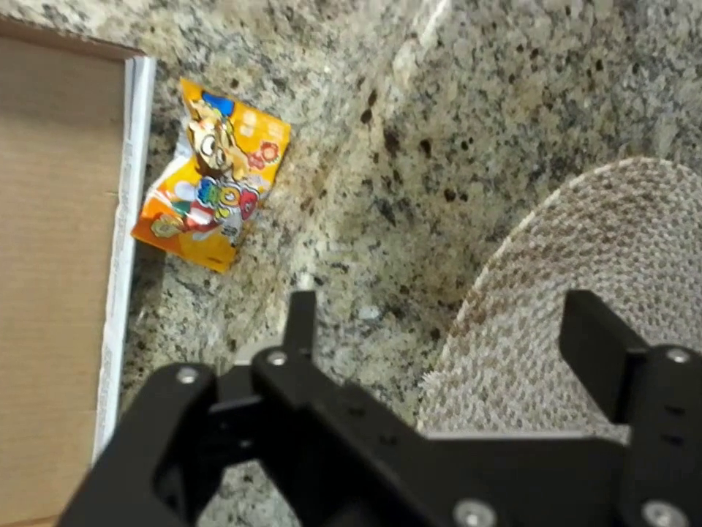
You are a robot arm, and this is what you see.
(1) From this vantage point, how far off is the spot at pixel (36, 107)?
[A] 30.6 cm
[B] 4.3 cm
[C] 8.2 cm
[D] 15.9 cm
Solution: [A]
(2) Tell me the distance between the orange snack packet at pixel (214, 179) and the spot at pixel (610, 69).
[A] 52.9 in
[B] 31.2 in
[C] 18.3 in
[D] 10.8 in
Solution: [D]
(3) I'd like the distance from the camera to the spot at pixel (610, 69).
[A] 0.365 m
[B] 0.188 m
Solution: [A]
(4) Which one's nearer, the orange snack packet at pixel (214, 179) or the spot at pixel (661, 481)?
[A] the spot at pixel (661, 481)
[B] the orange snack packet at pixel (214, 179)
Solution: [A]
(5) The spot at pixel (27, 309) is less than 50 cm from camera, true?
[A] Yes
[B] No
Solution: [A]
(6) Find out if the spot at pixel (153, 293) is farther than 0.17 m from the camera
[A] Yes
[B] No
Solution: [A]
